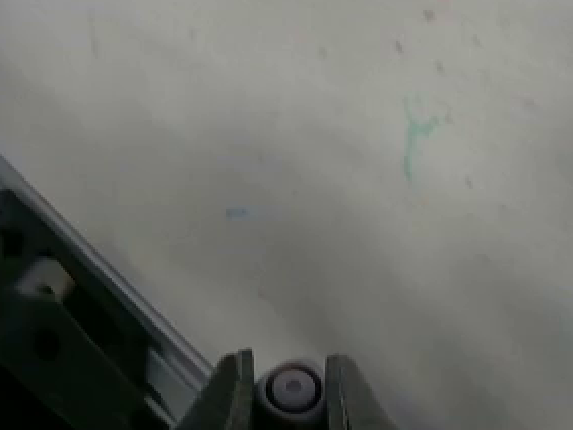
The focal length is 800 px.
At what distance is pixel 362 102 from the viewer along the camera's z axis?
272 millimetres

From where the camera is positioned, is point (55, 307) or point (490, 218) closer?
point (55, 307)

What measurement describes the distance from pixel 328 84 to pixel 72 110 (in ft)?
0.733

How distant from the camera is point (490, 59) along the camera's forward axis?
228 mm

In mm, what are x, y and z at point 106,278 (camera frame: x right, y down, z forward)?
(-101, 36, 450)

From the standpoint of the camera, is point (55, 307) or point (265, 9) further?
point (265, 9)

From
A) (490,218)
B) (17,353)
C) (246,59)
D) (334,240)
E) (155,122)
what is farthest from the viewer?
(155,122)

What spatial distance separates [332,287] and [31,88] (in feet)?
0.945

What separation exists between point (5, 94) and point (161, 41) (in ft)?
0.707

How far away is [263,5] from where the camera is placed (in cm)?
30.6

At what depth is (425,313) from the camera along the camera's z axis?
26.4 centimetres

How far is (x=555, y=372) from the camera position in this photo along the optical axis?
0.744ft

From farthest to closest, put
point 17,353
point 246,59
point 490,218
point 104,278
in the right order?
point 104,278 → point 246,59 → point 490,218 → point 17,353

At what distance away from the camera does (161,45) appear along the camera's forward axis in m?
0.369

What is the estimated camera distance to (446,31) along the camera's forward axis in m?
0.239

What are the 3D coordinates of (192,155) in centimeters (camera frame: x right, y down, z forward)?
(-4.3, -2.7, 36.5)

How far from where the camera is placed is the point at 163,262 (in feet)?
1.316

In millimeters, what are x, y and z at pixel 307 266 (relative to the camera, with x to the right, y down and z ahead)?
(8, 20, 310)

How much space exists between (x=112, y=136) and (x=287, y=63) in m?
0.155

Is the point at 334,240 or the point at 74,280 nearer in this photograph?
the point at 334,240

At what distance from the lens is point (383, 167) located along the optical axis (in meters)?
0.269

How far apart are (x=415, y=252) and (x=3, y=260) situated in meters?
0.344

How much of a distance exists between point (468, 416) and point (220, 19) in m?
0.184
